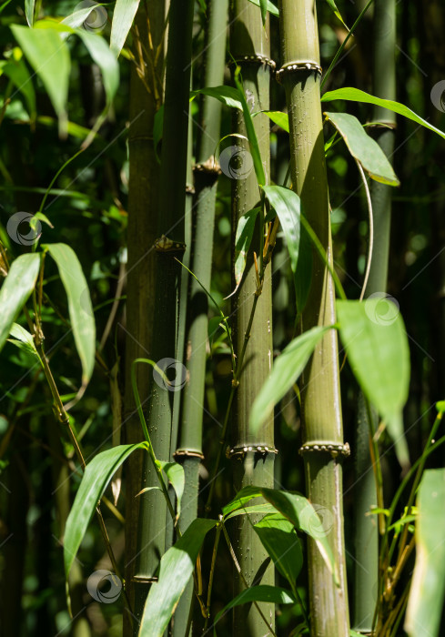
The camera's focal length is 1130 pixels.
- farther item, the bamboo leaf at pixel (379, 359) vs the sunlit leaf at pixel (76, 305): the sunlit leaf
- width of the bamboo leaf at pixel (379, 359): 4 centimetres
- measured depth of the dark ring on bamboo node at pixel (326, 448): 96 centimetres
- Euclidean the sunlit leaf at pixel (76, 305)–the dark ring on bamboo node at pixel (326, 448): 25 centimetres
